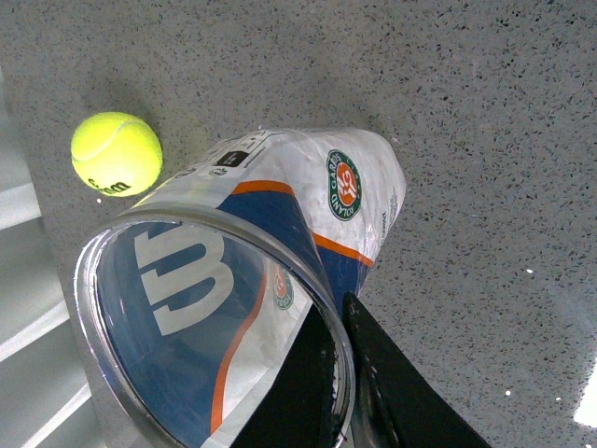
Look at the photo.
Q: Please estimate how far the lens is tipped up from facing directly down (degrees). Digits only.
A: 29
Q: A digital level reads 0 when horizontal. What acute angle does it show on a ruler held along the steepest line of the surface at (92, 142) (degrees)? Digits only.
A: 26
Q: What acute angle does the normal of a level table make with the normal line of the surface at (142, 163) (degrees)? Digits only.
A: 74
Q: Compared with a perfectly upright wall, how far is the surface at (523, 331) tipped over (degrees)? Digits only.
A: 90
